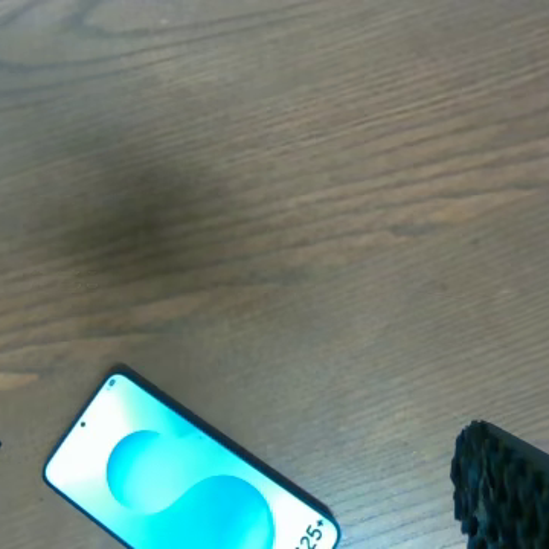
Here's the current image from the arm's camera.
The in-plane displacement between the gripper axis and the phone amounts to 0.034 m to the left and 0.151 m down.
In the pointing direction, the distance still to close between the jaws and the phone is 0.127 m.
